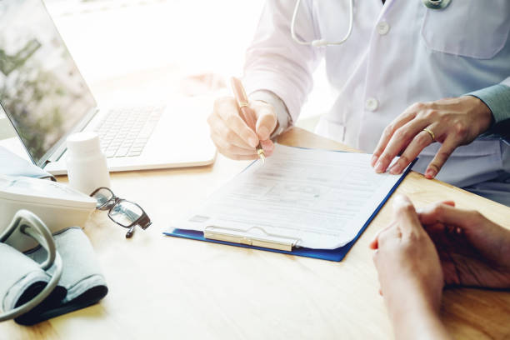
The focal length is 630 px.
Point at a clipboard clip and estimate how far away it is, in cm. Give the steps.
Position in the image: (251, 237)
Endpoints: (203, 231), (297, 244)
Apparent size = √((297 - 203)² + (244 - 231)²) = 95 px
True size ≈ 11.4 cm
Depth = focal length · true size / apparent size = 630 · 11.4 / 95 = 75.6 cm
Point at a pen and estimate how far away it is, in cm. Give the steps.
Position in the image: (246, 111)
Endpoints: (233, 77), (264, 162)
Apparent size = √((264 - 233)² + (162 - 77)²) = 90 px
True size ≈ 13.7 cm
Depth = focal length · true size / apparent size = 630 · 13.7 / 90 = 95.9 cm
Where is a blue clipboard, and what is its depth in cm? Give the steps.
Position in the image: (298, 251)
Endpoints: (163, 233), (403, 178)
Apparent size = √((403 - 163)² + (233 - 178)²) = 246 px
True size ≈ 28.7 cm
Depth = focal length · true size / apparent size = 630 · 28.7 / 246 = 73.5 cm
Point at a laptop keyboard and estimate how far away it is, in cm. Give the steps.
Position in the image: (127, 130)
Endpoints: (101, 147), (163, 107)
Apparent size = √((163 - 101)² + (147 - 107)²) = 74 px
True size ≈ 12.6 cm
Depth = focal length · true size / apparent size = 630 · 12.6 / 74 = 107.3 cm
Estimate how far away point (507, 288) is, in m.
0.67
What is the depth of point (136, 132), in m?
1.05
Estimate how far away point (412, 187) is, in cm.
83.5
